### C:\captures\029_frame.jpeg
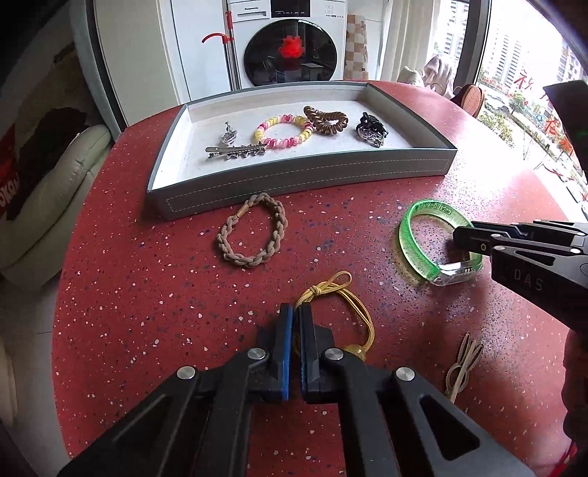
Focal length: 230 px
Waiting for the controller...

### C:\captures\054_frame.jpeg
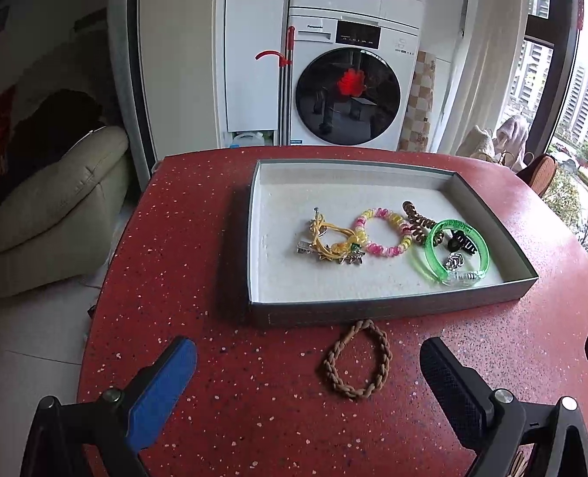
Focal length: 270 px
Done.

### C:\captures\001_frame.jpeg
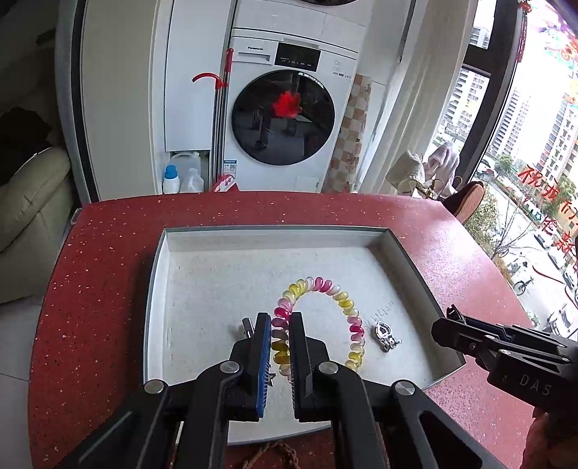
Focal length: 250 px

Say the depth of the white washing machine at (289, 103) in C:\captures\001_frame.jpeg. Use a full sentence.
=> Along the camera's viewing axis, the white washing machine at (289, 103) in C:\captures\001_frame.jpeg is 103.0 centimetres out.
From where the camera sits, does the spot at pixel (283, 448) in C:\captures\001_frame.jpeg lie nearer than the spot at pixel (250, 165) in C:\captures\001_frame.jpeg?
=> Yep
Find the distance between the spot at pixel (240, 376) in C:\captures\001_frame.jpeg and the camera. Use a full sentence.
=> The scene depth at the spot at pixel (240, 376) in C:\captures\001_frame.jpeg is 7.1 centimetres.
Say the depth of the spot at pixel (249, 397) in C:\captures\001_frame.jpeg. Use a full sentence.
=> The estimated depth of the spot at pixel (249, 397) in C:\captures\001_frame.jpeg from the camera is 6.3 centimetres.
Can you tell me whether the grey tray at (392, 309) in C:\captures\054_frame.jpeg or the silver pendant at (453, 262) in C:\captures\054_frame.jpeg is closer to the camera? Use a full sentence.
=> Between the grey tray at (392, 309) in C:\captures\054_frame.jpeg and the silver pendant at (453, 262) in C:\captures\054_frame.jpeg, the one closer to the camera is the grey tray.
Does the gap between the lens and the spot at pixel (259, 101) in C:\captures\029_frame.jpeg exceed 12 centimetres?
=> Yep
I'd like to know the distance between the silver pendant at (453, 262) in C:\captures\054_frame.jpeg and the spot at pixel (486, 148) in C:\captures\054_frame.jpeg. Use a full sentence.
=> The real-world distance between the silver pendant at (453, 262) in C:\captures\054_frame.jpeg and the spot at pixel (486, 148) in C:\captures\054_frame.jpeg is approximately 77.8 centimetres.
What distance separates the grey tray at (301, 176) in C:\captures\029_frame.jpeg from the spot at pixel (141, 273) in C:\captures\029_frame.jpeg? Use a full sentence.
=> The 3D distance between the grey tray at (301, 176) in C:\captures\029_frame.jpeg and the spot at pixel (141, 273) in C:\captures\029_frame.jpeg comes to 14.8 centimetres.
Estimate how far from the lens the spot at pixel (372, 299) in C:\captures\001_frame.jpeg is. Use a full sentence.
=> Measured from the camera, the spot at pixel (372, 299) in C:\captures\001_frame.jpeg is 26.6 centimetres away.
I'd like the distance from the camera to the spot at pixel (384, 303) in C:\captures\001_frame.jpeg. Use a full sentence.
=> Along the camera's viewing axis, the spot at pixel (384, 303) in C:\captures\001_frame.jpeg is 26.4 centimetres out.
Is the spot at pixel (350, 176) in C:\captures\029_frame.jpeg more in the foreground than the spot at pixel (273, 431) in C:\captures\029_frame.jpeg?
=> Nope
